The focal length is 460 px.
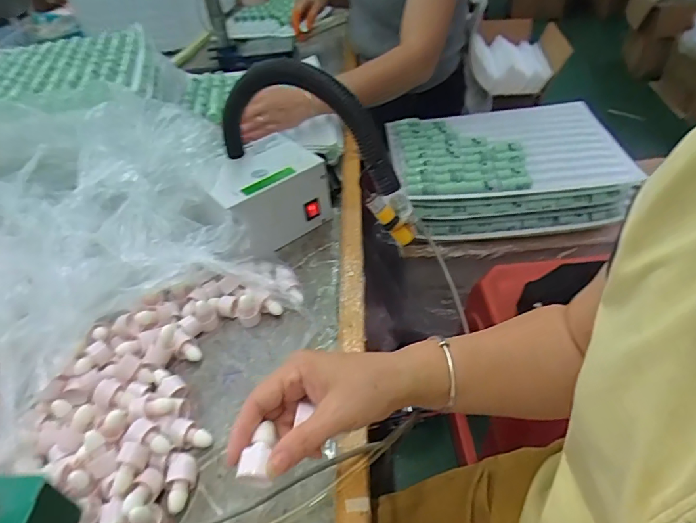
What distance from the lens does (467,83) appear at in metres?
1.274

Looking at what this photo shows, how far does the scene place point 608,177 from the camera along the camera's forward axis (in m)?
0.869

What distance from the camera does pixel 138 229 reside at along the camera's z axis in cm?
55.5

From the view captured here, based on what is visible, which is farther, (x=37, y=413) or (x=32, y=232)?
(x=32, y=232)

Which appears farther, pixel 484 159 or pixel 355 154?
pixel 484 159

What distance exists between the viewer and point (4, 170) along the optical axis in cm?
66.1

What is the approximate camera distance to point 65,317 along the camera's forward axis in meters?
0.483

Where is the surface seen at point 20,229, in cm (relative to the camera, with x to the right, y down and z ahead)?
(-37.8, -3.7, 52.7)

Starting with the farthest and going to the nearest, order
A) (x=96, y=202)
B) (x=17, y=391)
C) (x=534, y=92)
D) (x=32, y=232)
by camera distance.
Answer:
(x=534, y=92) > (x=96, y=202) > (x=32, y=232) > (x=17, y=391)

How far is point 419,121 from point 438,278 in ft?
1.223

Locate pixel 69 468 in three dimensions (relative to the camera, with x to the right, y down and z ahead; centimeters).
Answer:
(-25.2, 18.7, 41.3)

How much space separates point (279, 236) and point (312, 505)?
0.372 meters

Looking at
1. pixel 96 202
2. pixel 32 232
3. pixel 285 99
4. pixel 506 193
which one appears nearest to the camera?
pixel 32 232

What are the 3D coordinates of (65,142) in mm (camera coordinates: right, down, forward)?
(-405, -171, 656)

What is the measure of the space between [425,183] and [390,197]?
37.5 centimetres

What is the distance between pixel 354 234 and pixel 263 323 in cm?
17.4

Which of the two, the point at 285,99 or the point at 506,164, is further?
the point at 506,164

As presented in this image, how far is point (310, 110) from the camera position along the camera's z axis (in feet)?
2.711

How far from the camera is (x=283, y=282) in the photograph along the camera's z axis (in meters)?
0.569

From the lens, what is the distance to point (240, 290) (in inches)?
22.46

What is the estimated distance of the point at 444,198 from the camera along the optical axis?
86.5 centimetres

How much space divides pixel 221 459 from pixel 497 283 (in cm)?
56.4

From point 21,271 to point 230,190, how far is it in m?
0.256
